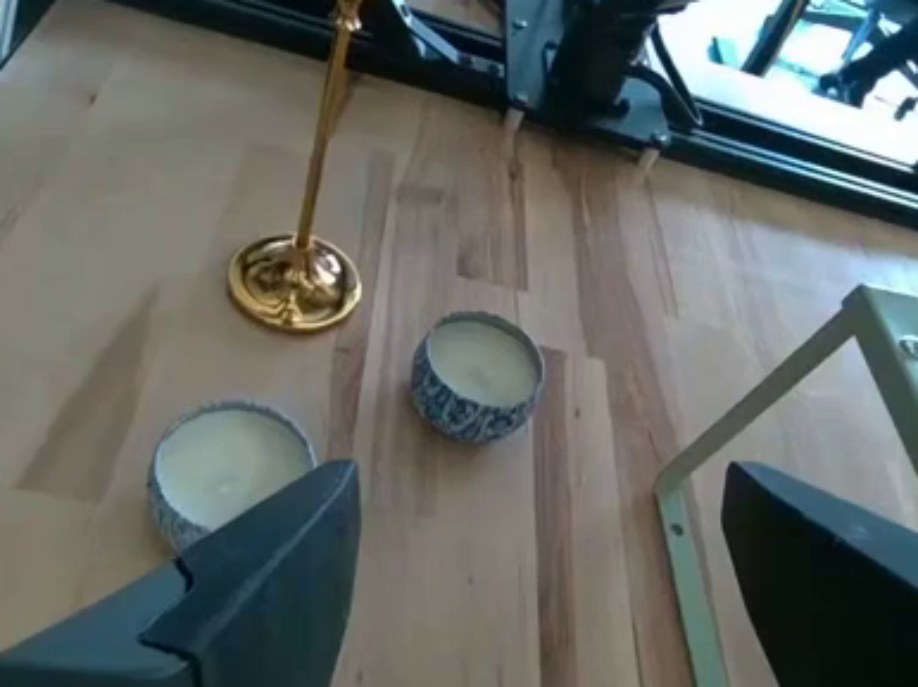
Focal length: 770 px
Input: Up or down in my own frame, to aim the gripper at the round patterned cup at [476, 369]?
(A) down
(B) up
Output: A
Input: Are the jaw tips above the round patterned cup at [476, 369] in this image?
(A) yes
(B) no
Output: B
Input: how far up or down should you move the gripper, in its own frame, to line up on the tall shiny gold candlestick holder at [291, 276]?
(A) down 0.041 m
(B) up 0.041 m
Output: A
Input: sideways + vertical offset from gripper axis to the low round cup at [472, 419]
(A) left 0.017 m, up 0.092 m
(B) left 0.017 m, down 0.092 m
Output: B
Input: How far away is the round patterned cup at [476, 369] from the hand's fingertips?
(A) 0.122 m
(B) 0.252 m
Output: B
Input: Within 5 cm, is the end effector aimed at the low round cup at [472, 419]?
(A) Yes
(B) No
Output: B
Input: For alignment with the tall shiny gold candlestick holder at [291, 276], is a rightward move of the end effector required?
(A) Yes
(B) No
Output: B
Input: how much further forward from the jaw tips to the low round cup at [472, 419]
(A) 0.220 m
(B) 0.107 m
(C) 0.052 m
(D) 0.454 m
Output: A
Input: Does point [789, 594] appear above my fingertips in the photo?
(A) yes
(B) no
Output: B
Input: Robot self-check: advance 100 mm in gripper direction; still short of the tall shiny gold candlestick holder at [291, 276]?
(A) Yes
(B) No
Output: A
